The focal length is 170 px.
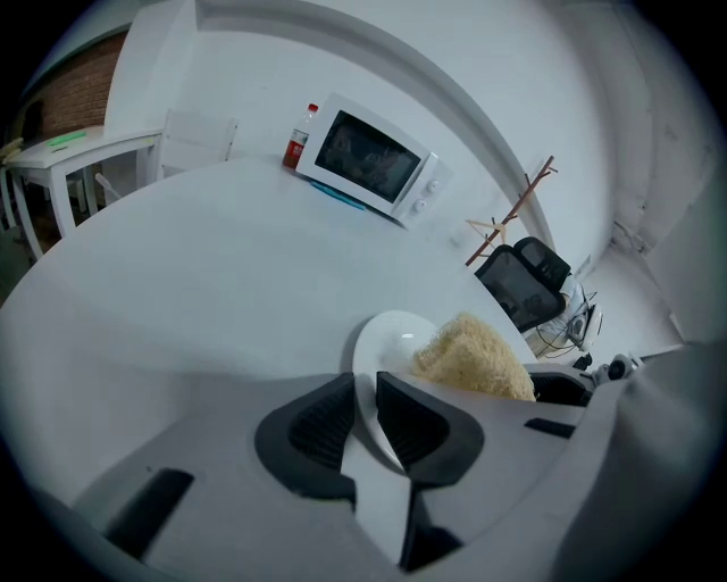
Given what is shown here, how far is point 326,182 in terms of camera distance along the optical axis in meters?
0.43

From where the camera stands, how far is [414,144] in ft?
1.27

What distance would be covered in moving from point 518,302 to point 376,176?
90.1cm

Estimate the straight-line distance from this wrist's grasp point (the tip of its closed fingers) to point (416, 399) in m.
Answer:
0.04

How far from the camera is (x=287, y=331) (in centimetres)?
11.0

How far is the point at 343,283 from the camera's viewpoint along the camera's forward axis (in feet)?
0.59

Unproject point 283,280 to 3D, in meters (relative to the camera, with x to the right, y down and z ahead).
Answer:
(-0.070, -0.009, 0.140)

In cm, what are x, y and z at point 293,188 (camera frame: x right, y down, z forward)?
(-15.9, -23.0, 33.5)

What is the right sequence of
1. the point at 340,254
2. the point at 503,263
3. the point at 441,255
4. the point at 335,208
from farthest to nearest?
1. the point at 503,263
2. the point at 441,255
3. the point at 335,208
4. the point at 340,254

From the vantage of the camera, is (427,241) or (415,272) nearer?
(415,272)

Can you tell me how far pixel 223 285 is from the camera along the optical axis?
105mm

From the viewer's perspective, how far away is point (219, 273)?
10.9 centimetres

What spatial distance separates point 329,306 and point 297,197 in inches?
10.77

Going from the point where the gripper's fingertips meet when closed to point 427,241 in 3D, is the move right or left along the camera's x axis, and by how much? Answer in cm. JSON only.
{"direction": "right", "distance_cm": 23.8}

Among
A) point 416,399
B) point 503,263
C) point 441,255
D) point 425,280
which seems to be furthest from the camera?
point 503,263

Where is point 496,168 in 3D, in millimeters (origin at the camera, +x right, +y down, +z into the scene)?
(890, -822, 836)

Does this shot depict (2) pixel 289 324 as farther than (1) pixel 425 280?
No

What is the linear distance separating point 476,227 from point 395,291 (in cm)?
122.9

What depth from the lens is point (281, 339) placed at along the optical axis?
10.3cm

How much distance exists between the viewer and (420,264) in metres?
0.37

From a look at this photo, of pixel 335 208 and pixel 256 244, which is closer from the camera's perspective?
pixel 256 244

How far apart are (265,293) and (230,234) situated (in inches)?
3.39

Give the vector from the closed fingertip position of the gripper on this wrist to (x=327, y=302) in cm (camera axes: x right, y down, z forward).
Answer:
(-4.0, -4.3, 3.8)

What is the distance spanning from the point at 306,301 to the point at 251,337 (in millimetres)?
53

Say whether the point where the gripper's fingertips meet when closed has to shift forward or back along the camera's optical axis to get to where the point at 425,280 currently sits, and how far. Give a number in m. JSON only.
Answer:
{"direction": "forward", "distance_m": 0.200}

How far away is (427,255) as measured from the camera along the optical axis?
465mm

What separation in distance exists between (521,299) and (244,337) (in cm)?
108.1
